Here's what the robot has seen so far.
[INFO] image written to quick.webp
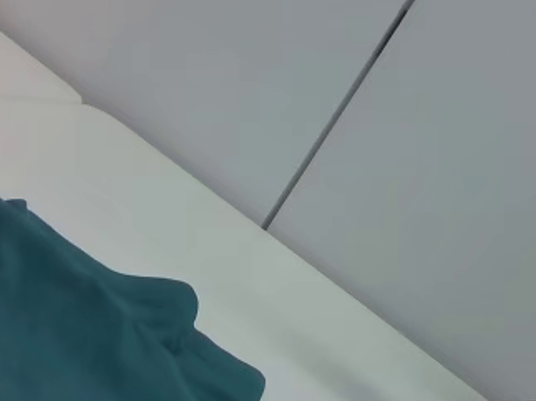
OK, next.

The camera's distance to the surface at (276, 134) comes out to 876 millimetres.
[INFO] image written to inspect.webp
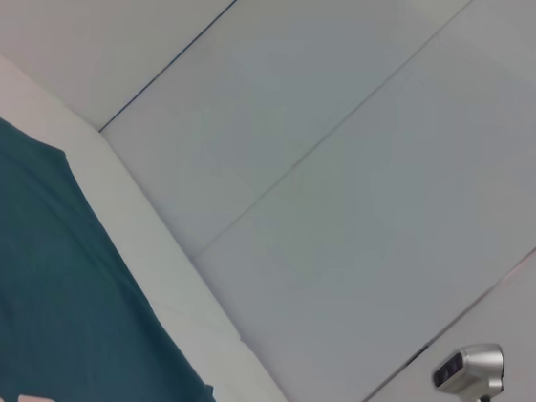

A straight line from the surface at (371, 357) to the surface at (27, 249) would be 561 millimetres long.
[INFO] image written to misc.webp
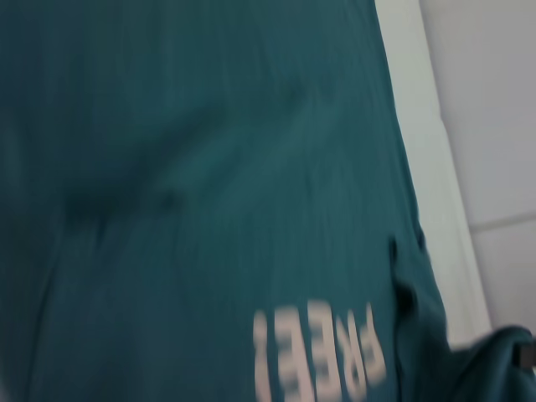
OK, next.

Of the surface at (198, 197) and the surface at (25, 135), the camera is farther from the surface at (198, 197).
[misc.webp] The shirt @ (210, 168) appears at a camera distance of 270 millimetres.
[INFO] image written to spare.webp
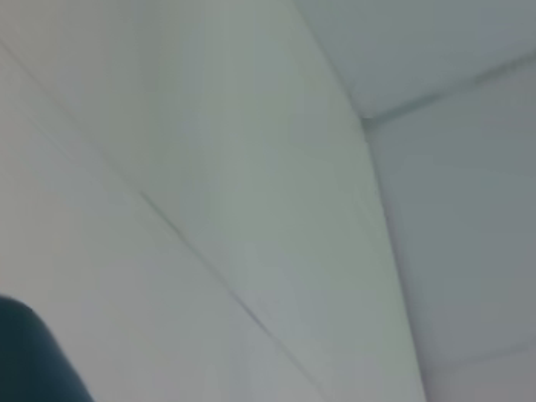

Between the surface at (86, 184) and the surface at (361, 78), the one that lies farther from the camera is the surface at (361, 78).
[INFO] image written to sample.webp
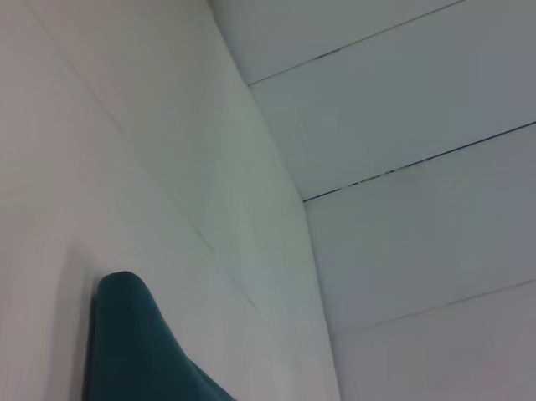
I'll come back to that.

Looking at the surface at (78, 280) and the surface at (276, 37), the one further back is the surface at (276, 37).
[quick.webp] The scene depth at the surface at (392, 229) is 851 millimetres.
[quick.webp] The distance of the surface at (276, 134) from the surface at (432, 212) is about 150 millimetres.
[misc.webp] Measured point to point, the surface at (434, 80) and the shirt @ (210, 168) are 748 millimetres apart.
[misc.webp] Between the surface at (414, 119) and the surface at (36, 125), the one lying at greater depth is the surface at (414, 119).
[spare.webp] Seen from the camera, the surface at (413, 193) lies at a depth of 1247 millimetres.
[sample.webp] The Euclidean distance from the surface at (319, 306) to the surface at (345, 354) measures 108 millimetres.
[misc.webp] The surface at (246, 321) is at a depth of 268 millimetres.
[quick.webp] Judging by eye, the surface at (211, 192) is 880 millimetres from the camera.
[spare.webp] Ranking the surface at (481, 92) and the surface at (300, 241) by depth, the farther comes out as the surface at (481, 92).
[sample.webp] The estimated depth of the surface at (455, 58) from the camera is 1070 millimetres.
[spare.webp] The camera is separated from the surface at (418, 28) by 1205 millimetres.
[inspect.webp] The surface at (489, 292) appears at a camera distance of 861 millimetres.
